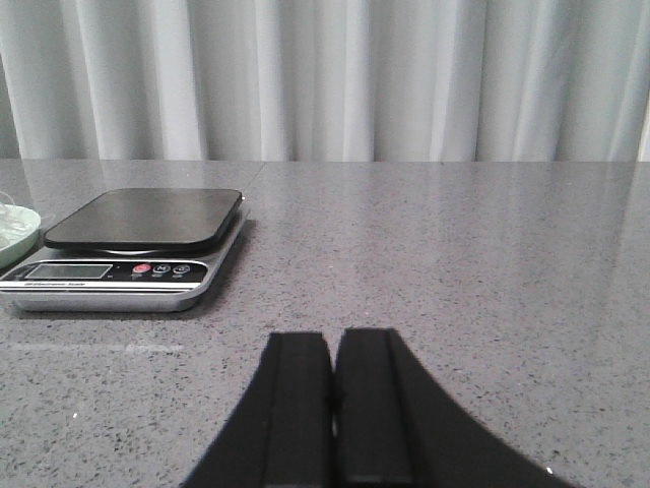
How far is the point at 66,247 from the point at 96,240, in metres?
Somewhere around 0.024 metres.
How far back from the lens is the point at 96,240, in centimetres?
38.3 centimetres from the camera.
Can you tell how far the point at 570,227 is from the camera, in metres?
Looks like 0.509 metres.
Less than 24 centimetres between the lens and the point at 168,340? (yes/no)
no
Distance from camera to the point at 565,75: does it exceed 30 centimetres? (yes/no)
yes
